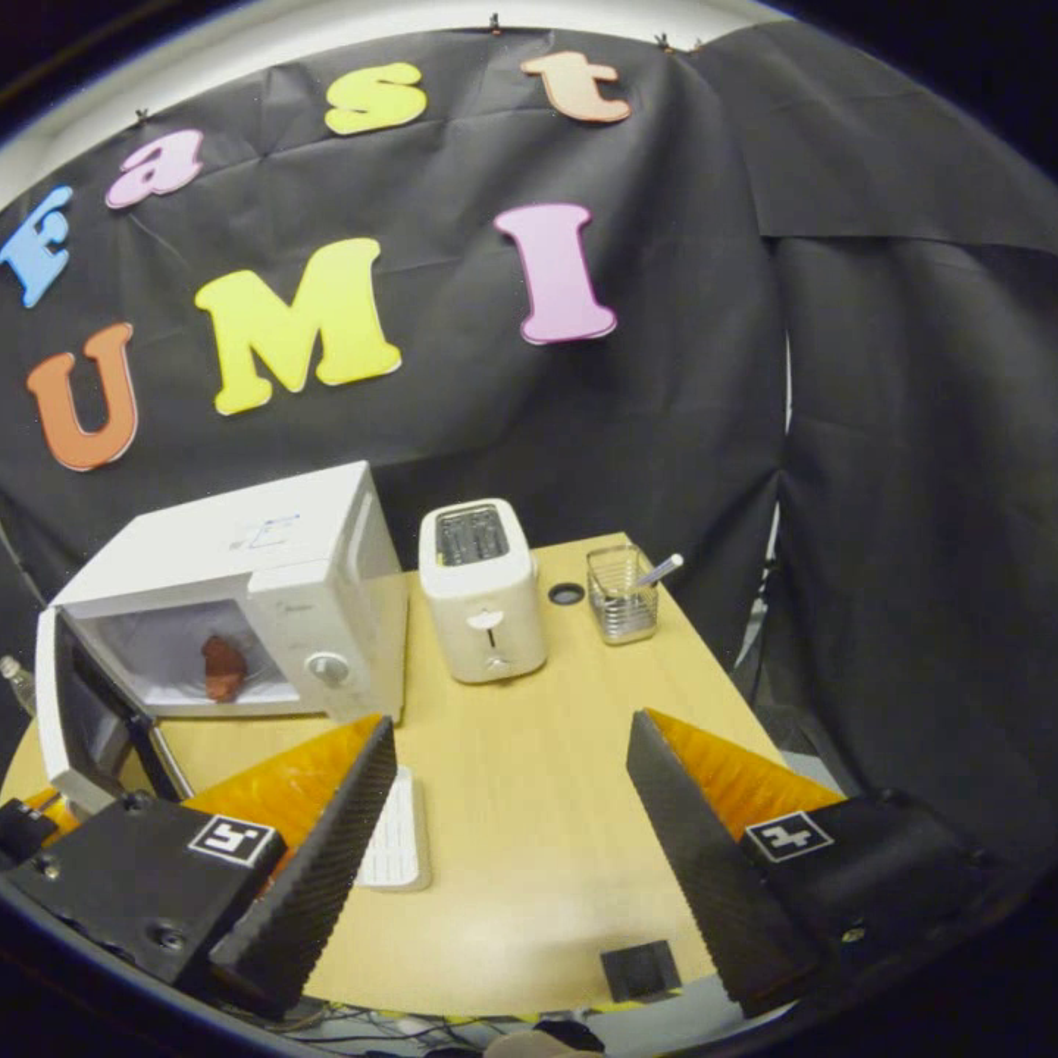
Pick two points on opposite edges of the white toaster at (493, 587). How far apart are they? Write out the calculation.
True size ≈ 12.0 cm
Edges: (427, 600), (537, 580)
Apparent size = √((537 - 427)² + (600 - 580)²) = 112 px
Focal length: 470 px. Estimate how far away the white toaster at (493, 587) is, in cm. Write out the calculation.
Distance = focal length × true size / apparent size = 470 × 12.0 / 112 = 50.4 cm
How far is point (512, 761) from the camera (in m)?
0.440
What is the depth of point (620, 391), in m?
0.791
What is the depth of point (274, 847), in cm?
6.4
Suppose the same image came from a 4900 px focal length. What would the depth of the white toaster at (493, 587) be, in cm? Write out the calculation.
Distance = focal length × true size / apparent size = 4900 × 12.0 / 112 = 525.0 cm
